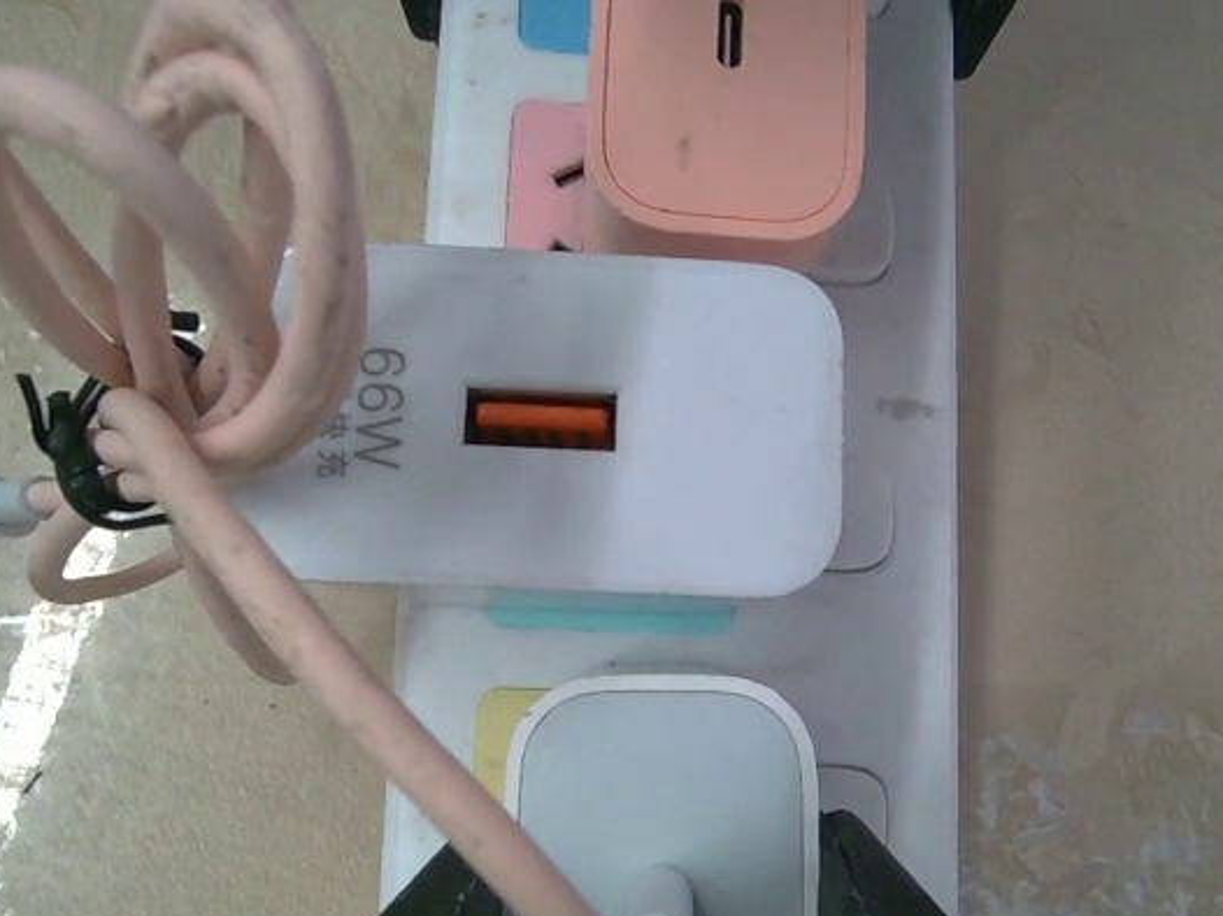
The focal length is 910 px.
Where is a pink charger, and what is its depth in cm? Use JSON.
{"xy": [726, 103], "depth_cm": 8.8}
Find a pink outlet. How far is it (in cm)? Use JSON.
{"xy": [545, 198], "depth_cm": 12.2}
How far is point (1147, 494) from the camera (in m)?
0.191
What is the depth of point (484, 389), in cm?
7.9
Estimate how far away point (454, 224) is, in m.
0.125
